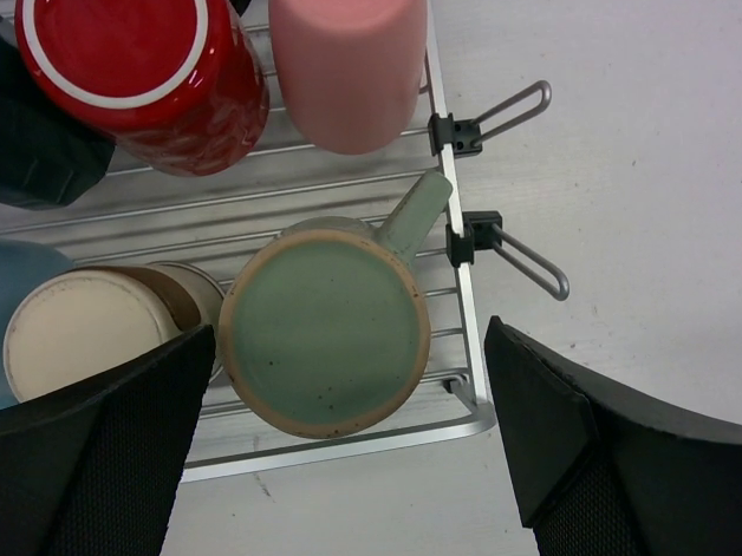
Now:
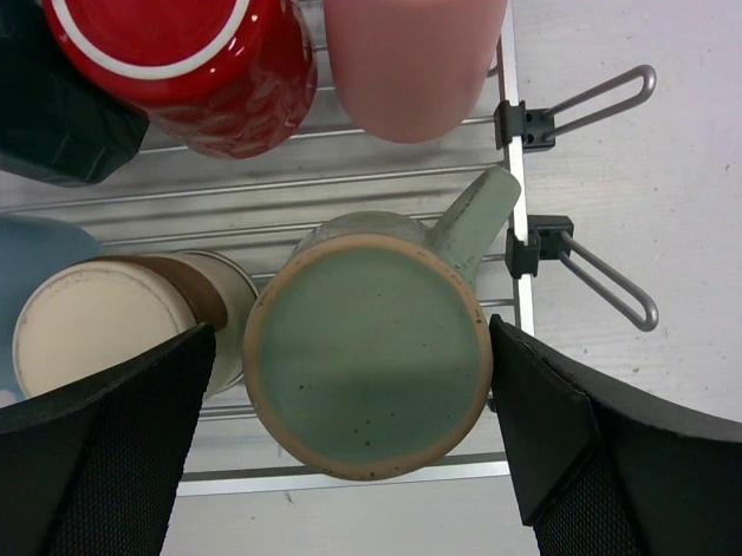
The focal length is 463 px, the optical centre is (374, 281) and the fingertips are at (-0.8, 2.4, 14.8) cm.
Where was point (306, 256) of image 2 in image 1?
[268, 250]
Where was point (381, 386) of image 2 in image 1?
[338, 357]
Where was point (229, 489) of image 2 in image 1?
[210, 472]
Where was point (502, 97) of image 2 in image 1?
[433, 110]
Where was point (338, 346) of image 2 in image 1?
[300, 325]
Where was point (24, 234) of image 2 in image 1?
[3, 253]
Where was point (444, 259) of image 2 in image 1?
[384, 246]
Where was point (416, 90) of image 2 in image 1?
[356, 108]
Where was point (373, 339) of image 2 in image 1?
[330, 317]
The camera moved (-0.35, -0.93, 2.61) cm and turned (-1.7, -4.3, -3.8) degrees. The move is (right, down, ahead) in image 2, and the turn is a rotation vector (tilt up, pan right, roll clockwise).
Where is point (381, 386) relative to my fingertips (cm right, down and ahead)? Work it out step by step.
Match in image 1: (338, 357)
Lens distortion: small
With the camera's turn undone = (338, 357) rotated by (1.7, 4.3, 3.8) degrees = (368, 341)
Disparity in y = 341 - 386 = -45 px
Pixels from centre = 341 - 281 = 60 px
Depth = (focal length * move down - pixels from centre * move ahead) / disparity = (463 * (-0.93) - 60 * 2.61) / (-45) = (-430.59 - 156.6) / (-45) = -587.19 / (-45) = 13.0 cm
Right of the camera = (x - centre x) * depth / focal length = (381 - 374) * 13.0 / 463 = 0.2 cm
Down from the camera = (y - centre y) * depth / focal length = (386 - 281) * 13.0 / 463 = 2.9 cm
Offset = (right, down, depth) - fingertips = (0.2, 2.9, 13.0) - (-0.8, 2.4, 14.8) = (1.0, 0.5, -1.8) cm
Between the fingers? yes
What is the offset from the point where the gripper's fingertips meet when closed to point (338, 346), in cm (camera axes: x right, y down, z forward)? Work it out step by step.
Match in image 1: (300, 325)
Lens distortion: small
With the camera's turn undone = (300, 325) rotated by (1.7, 4.3, 3.8) degrees = (333, 307)
Disparity in y = 307 - 346 = -39 px
Pixels from centre = 307 - 281 = 26 px
Depth = (focal length * move down - pixels from centre * move ahead) / disparity = (463 * (-0.93) - 26 * 2.61) / (-39) = (-430.59 - 67.86) / (-39) = -498.45 / (-39) = 12.8 cm
Right of the camera = (x - centre x) * depth / focal length = (338 - 374) * 12.8 / 463 = -1.0 cm
Down from the camera = (y - centre y) * depth / focal length = (346 - 281) * 12.8 / 463 = 1.8 cm
Offset = (right, down, depth) - fingertips = (-1.0, 1.8, 12.8) - (-0.8, 2.4, 14.8) = (-0.2, -0.6, -2.0) cm
Between the fingers? no
